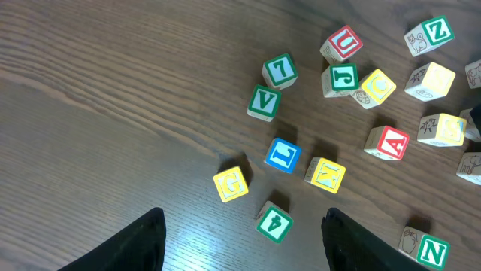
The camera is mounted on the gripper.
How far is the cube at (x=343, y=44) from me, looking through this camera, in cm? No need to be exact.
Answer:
around 27 cm
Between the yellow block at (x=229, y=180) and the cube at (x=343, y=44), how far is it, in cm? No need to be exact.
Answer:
around 20 cm
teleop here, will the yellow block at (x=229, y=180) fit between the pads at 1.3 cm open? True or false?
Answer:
false
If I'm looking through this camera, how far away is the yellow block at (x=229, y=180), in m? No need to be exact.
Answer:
around 0.26 m
